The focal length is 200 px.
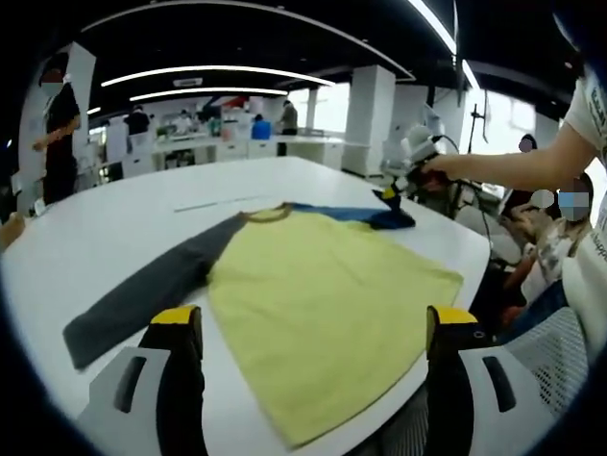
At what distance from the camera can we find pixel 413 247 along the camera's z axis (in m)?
0.391

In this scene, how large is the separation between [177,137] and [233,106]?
79.28 inches

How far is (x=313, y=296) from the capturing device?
0.265 meters

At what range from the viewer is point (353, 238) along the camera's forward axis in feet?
1.334

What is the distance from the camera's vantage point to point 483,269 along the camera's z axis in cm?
31.3

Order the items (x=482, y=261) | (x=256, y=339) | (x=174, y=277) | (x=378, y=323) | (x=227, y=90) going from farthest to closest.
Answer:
(x=227, y=90)
(x=482, y=261)
(x=174, y=277)
(x=378, y=323)
(x=256, y=339)

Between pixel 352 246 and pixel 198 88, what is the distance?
6.656 metres

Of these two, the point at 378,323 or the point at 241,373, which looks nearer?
the point at 241,373

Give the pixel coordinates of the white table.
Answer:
(113, 222)

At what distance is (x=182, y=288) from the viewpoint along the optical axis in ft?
0.799

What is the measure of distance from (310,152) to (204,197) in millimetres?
2903

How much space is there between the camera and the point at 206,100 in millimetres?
4593

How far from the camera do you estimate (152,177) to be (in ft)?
2.463

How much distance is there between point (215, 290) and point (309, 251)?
0.173 metres

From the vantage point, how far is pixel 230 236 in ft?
1.253

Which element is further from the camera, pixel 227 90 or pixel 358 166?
pixel 227 90

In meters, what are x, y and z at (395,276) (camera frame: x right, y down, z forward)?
(0.151, 0.081, 0.307)

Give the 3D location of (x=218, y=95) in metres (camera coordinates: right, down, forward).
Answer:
(-2.648, -3.988, 4.869)

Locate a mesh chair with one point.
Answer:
[564,351]
